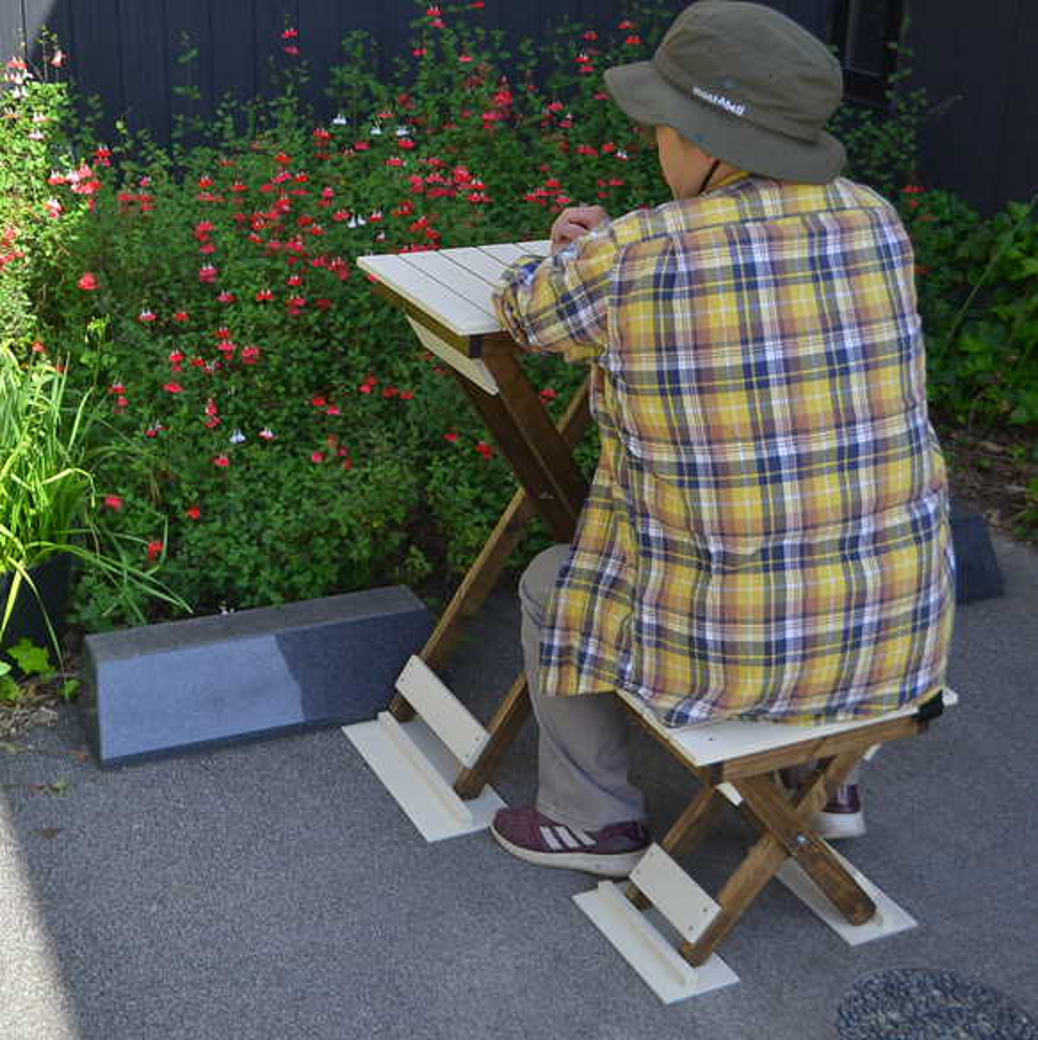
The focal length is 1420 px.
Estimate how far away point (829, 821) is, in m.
3.062
